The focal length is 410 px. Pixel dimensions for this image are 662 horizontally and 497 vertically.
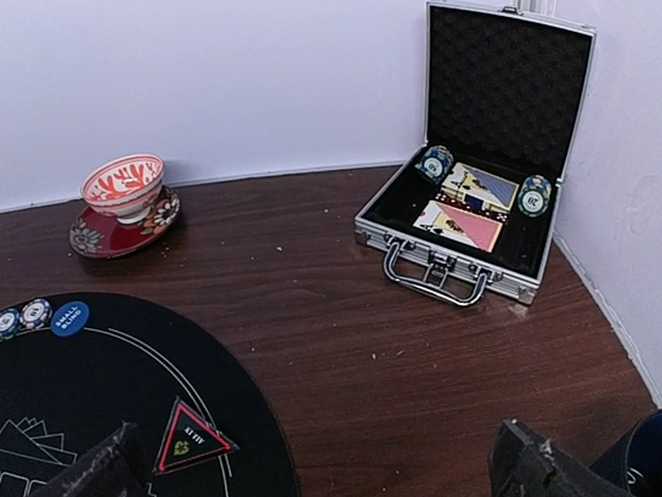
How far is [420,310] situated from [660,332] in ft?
0.91

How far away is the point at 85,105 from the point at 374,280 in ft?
1.55

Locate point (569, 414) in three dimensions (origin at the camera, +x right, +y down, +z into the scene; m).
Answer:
(0.199, 0.140, 0.287)

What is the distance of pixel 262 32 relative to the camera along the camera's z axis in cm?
47.9

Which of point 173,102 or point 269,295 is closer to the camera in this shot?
point 269,295

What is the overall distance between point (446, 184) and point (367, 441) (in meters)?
0.33

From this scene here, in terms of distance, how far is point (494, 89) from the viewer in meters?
0.46

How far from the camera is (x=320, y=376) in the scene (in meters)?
0.33

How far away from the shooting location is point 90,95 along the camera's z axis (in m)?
0.49

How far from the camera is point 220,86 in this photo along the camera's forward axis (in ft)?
1.70

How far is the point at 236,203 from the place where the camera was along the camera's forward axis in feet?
1.75

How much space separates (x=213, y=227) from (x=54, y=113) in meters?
0.32

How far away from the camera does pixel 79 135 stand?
1.721 feet

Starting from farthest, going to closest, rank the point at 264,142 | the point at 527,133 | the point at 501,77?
the point at 264,142 → the point at 527,133 → the point at 501,77

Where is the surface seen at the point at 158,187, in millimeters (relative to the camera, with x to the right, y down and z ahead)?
(-214, -75, 478)

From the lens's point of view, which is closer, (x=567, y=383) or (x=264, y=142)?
(x=567, y=383)

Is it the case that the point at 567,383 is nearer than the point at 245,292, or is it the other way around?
the point at 567,383

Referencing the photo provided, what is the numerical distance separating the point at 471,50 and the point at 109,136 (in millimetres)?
515

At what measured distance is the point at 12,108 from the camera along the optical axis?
474 millimetres

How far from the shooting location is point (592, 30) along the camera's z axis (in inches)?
13.69

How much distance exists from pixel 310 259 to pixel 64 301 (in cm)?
28.4

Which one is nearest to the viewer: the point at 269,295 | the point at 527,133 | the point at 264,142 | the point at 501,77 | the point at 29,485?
the point at 29,485

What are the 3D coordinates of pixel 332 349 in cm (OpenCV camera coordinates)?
(0.1, 8.8, 35.5)
